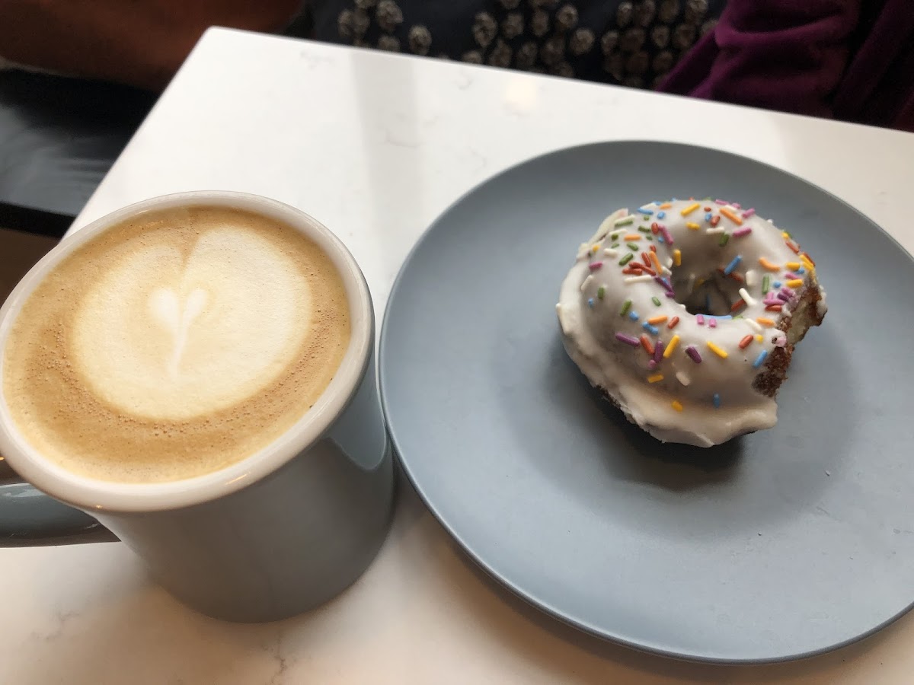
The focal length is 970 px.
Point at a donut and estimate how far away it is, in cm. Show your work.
Position in the image: (689, 316)
Edge pixels: (556, 305), (819, 323)
Span in the image = √((819 - 556)² + (323 - 305)²) = 264 px
Actual span ≈ 8.5 cm
Distance = focal length × actual span / span in the image = 970 × 8.5 / 264 = 31.2 cm
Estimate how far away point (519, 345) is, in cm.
32.2
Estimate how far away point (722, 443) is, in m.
0.296
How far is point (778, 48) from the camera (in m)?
0.457
